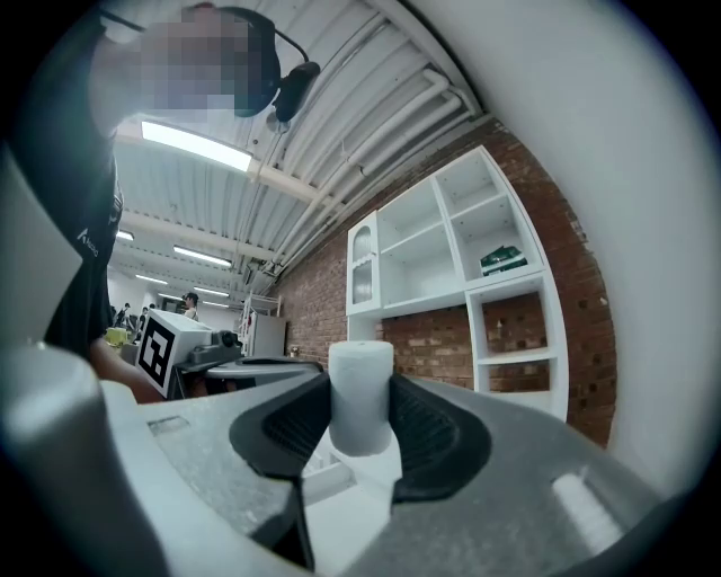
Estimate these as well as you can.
<question>What distance is the point at column 272, row 200 from the camera at in centimetres?</question>
<answer>About 219.1 centimeters</answer>
<question>What is the depth separation between the white cylinder @ column 362, row 394 and the point at column 318, row 313, the farther of the two in centimetres?</question>
<answer>About 208.2 centimeters</answer>
<question>I'd like the distance from the camera to the point at column 426, row 135. Use centimetres.</question>
<answer>About 105.4 centimeters</answer>
<question>Can you tell how far the point at column 471, row 216 is from the camera in centimetres?</question>
<answer>About 66.0 centimeters</answer>
<question>Can you tell if the point at column 291, row 298 is more than 600 centimeters away from the camera?</question>
<answer>No</answer>
<question>Quick one: depth of the point at column 427, row 209 in centimetres?</question>
<answer>About 104.5 centimeters</answer>
